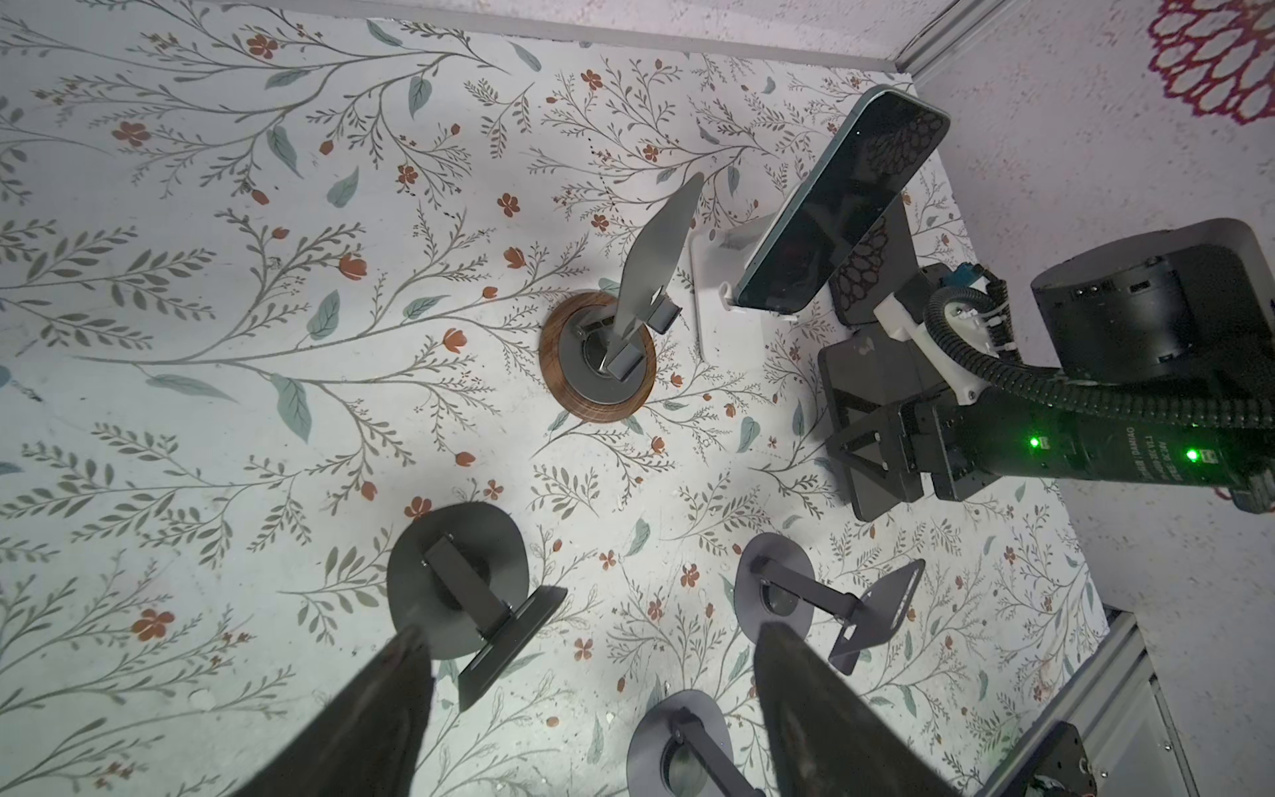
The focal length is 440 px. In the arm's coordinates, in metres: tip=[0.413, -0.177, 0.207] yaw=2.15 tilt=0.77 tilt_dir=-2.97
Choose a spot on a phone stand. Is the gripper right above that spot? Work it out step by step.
Phone stand: pixel (458, 576)
Going straight down, the gripper lands at: (477, 556)
Error right in the picture ≈ -0.014 m
Error up in the picture ≈ -0.007 m
Picture right, in the arm's axes = (cos(yaw), sin(yaw)) = (cos(2.15), sin(2.15)) = (-0.547, 0.837)
Picture up, in the arm's axes = (-sin(yaw), cos(yaw)) = (-0.837, -0.547)
Move = error right × picture right + error up × picture up = -0.014 × (-0.547, 0.837) + (-0.007) × (-0.837, -0.547) = (0.014, -0.008) m
New position = tip + move = (0.413, -0.177) + (0.014, -0.008) = (0.427, -0.185) m
Length of the move = √(0.014² + (-0.008)²) = 0.016 m
Lined up (within 0.02 m)? 0.016 < 0.02, so yes
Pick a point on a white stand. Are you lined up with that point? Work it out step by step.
White stand: pixel (732, 327)
Going straight down, the gripper lands at: (477, 556)
Error right in the picture ≈ 0.204 m
Error up in the picture ≈ 0.168 m
Picture right, in the arm's axes = (cos(yaw), sin(yaw)) = (cos(2.15), sin(2.15)) = (-0.547, 0.837)
Picture up, in the arm's axes = (-sin(yaw), cos(yaw)) = (-0.837, -0.547)
Move = error right × picture right + error up × picture up = 0.204 × (-0.547, 0.837) + 0.168 × (-0.837, -0.547) = (-0.252, 0.079) m
New position = tip + move = (0.413, -0.177) + (-0.252, 0.079) = (0.161, -0.098) m
Length of the move = √((-0.252)² + 0.079²) = 0.264 m
Lined up (within 0.02 m)? 0.264 ≥ 0.02, so no
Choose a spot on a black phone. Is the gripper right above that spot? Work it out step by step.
Black phone: pixel (892, 131)
Going straight down, the gripper lands at: (477, 556)
Error right in the picture ≈ 0.202 m
Error up in the picture ≈ 0.224 m
Picture right, in the arm's axes = (cos(yaw), sin(yaw)) = (cos(2.15), sin(2.15)) = (-0.547, 0.837)
Picture up, in the arm's axes = (-sin(yaw), cos(yaw)) = (-0.837, -0.547)
Move = error right × picture right + error up × picture up = 0.202 × (-0.547, 0.837) + 0.224 × (-0.837, -0.547) = (-0.298, 0.047) m
New position = tip + move = (0.413, -0.177) + (-0.298, 0.047) = (0.115, -0.130) m
Length of the move = √((-0.298)² + 0.047²) = 0.302 m
Lined up (within 0.02 m)? 0.302 ≥ 0.02, so no
